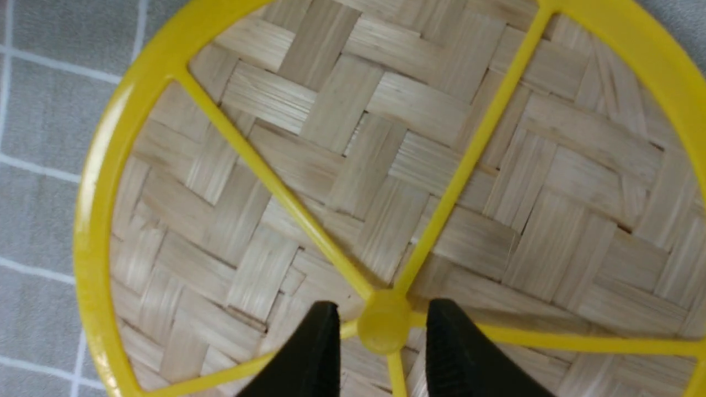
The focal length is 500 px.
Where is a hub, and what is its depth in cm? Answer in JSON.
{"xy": [383, 321], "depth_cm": 13.8}
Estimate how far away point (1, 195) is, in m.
0.198
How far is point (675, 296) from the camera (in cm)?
15.4
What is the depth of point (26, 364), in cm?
20.9
